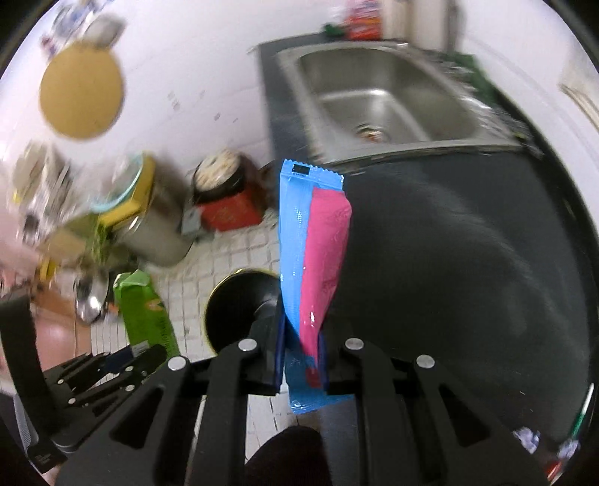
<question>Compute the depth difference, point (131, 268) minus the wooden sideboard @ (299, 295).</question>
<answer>wooden sideboard not found</answer>
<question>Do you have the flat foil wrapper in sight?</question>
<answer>yes</answer>
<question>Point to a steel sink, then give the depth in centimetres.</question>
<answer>(378, 97), 55.7 centimetres</answer>
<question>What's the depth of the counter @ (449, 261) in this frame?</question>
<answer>20.7 centimetres</answer>
